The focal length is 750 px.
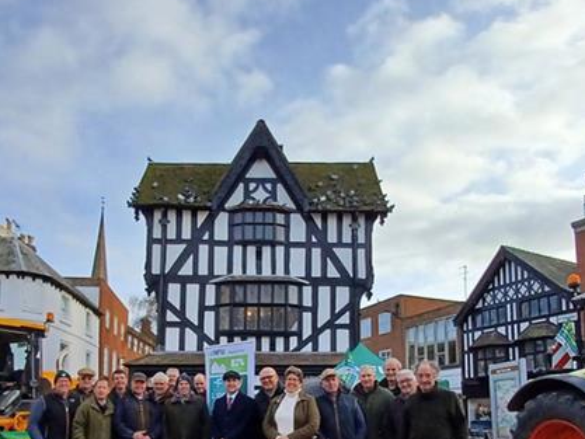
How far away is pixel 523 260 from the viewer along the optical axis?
1238 inches

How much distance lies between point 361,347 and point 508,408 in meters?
8.84

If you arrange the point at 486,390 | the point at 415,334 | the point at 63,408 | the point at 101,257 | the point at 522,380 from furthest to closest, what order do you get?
the point at 101,257
the point at 415,334
the point at 486,390
the point at 522,380
the point at 63,408

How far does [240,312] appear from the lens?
2441cm

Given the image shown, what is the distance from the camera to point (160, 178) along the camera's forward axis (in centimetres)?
2641

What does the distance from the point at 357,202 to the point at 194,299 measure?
6481mm

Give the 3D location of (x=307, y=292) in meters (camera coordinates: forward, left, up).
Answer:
(25.22, -0.51, -2.46)

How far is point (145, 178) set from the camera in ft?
86.3

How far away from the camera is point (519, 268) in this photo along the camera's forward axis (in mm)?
31935

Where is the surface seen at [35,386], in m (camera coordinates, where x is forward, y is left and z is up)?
(9.84, 3.42, -2.23)

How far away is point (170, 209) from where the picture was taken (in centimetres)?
2527

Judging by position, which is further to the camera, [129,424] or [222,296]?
[222,296]

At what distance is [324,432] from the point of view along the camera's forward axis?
7.49 meters

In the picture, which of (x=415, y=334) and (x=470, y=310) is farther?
(x=415, y=334)

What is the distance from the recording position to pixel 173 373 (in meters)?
9.11

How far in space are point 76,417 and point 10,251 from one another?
22.9 metres

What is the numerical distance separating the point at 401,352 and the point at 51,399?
38911 mm

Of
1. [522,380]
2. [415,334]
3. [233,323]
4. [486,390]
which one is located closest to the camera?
[522,380]

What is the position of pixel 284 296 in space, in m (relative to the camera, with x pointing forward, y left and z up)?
(24.73, 0.29, -2.55)

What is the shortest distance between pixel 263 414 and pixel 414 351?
3748cm

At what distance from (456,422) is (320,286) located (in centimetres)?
1847

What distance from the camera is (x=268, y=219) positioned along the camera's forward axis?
2526 centimetres

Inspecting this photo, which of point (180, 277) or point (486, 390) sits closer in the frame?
point (180, 277)
